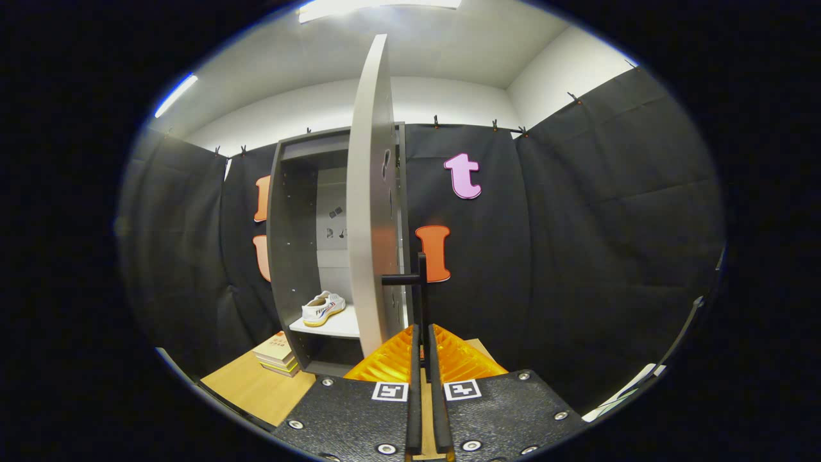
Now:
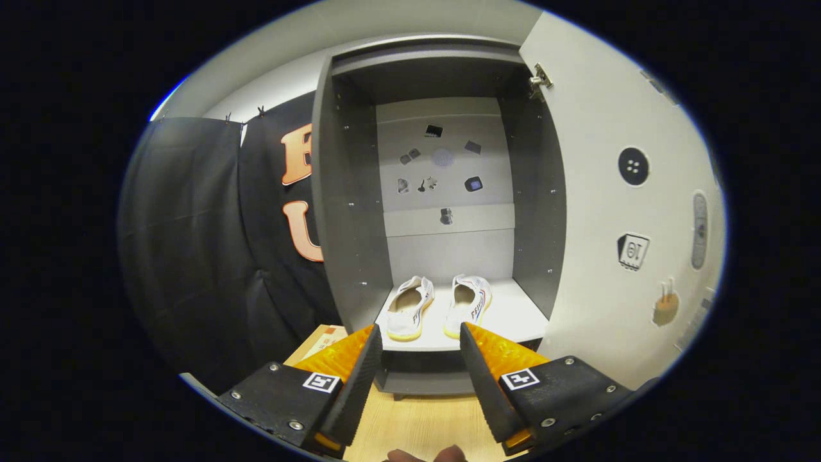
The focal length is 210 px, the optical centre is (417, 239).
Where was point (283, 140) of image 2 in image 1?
[258, 183]
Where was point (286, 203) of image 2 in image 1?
[255, 235]
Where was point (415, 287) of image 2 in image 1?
[325, 297]
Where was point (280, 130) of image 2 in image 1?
[257, 172]
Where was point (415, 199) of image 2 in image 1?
[337, 242]
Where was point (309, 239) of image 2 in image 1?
[268, 265]
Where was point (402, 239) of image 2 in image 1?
[328, 270]
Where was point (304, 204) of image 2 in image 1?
[266, 239]
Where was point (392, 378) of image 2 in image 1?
[313, 363]
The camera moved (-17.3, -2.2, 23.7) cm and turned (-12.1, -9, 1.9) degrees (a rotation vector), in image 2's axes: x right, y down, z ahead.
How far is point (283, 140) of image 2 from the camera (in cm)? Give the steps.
In image 1: (258, 183)
Lens distortion: too large to triangulate
Depth by eye ≈ 66.6 cm
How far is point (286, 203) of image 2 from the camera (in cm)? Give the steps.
In image 1: (255, 235)
Lens distortion: too large to triangulate
Depth by eye ≈ 70.1 cm
